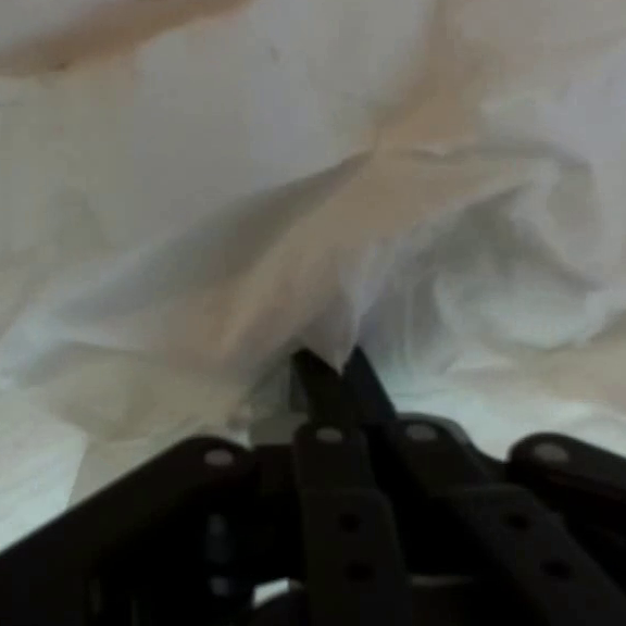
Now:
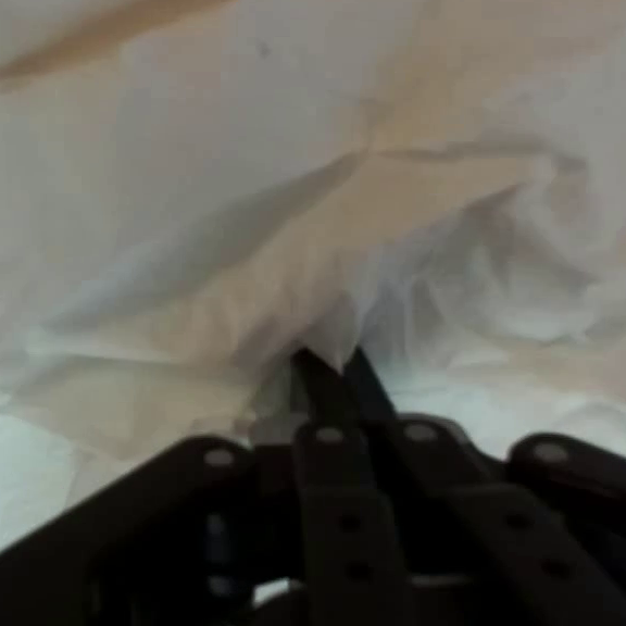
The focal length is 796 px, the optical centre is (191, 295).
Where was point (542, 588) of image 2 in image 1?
on the gripper
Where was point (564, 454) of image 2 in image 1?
on the gripper
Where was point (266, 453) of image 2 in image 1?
on the gripper
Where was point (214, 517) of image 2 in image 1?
on the gripper
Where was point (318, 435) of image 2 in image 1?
on the gripper
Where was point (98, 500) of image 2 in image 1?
on the gripper
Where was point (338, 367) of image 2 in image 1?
on the gripper
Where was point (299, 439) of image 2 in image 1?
on the gripper
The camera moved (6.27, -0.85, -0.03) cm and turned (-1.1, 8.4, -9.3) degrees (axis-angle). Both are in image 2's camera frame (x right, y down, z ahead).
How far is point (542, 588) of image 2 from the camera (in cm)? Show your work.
Match in image 1: it moves with the camera, so can't triangulate
Depth by eye ~ 8.6 cm
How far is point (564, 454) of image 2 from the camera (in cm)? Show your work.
Match in image 1: it moves with the camera, so can't triangulate
Depth by eye ~ 11.9 cm
